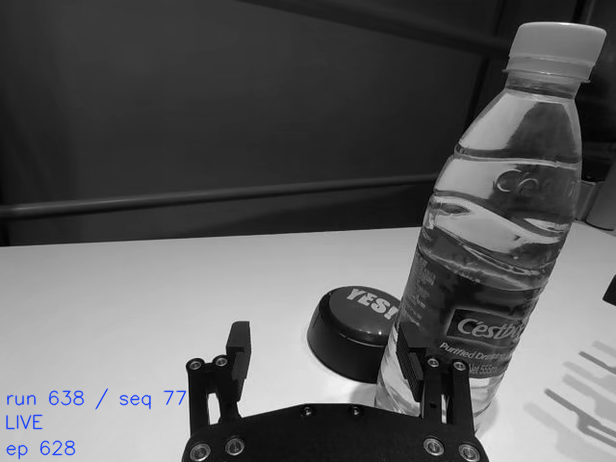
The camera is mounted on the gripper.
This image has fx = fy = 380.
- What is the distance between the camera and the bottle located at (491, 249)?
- 6.0 inches.
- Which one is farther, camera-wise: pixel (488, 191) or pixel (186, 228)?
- The more distant is pixel (186, 228).
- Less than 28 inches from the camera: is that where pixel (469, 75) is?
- No.
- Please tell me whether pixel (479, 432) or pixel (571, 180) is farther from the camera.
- Pixel (479, 432) is deeper.
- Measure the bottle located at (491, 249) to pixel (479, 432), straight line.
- Roughly 5.9 inches.
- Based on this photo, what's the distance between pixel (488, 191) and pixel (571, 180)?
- Around 1.2 inches, point to point.
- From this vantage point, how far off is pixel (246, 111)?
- Close to 30.8 inches.
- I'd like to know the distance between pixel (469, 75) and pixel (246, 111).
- Somewhere around 24.7 inches.
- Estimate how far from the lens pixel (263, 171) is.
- Looks like 34.4 inches.
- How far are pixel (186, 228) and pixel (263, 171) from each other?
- That's roughly 8.6 inches.
